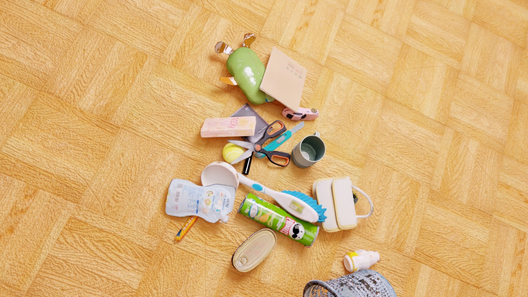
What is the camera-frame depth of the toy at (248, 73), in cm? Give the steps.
Edges: (246, 33), (267, 102)
True span parallel to the image plane ~ 23.2 cm
Span in the image = sqrt((267 - 246)**2 + (102 - 33)**2) = 72 px
Focal length ~ 380 px
Distance = focal length * true span / span in the image = 380 * 23.2 / 72 = 122.4 cm
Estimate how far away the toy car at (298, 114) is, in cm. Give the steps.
Edges: (281, 113), (318, 114)
True span parallel to the image plane ~ 12.0 cm
Span in the image = sqrt((318 - 281)**2 + (114 - 113)**2) = 37 px
Distance = focal length * true span / span in the image = 380 * 12.0 / 37 = 123.2 cm
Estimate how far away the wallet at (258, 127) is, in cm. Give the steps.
Edges: (235, 111), (261, 137)
True span parallel to the image plane ~ 11.6 cm
Span in the image = sqrt((261 - 235)**2 + (137 - 111)**2) = 37 px
Distance = focal length * true span / span in the image = 380 * 11.6 / 37 = 119.1 cm
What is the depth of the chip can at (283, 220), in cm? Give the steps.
Edges: (242, 201), (316, 238)
True span parallel to the image plane ~ 24.2 cm
Span in the image = sqrt((316 - 242)**2 + (238 - 201)**2) = 83 px
Distance = focal length * true span / span in the image = 380 * 24.2 / 83 = 110.8 cm
